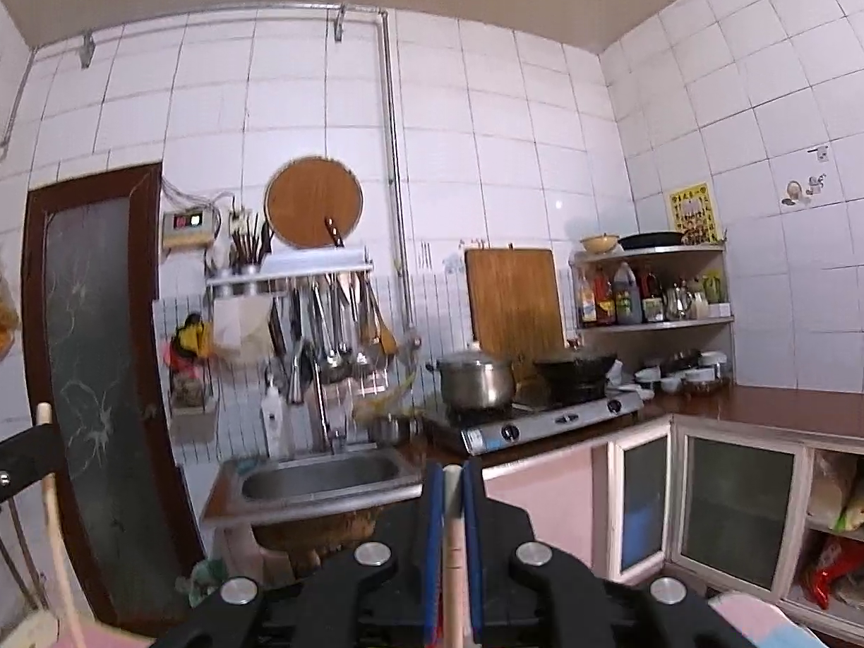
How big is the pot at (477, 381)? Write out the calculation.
True size ≈ 22.9 cm
Opposite edges: (441, 388), (511, 372)
Size in the image = √((511 - 441)² + (388 - 372)²) = 72 px
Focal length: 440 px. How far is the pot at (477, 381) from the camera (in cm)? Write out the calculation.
Depth = focal length × true size / size in the image = 440 × 22.9 / 72 = 139.9 cm
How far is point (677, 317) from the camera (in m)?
1.691
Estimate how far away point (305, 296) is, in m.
1.431
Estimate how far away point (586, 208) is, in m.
2.008
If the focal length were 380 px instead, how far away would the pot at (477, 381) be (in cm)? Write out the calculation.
Depth = focal length × true size / size in the image = 380 × 22.9 / 72 = 120.9 cm
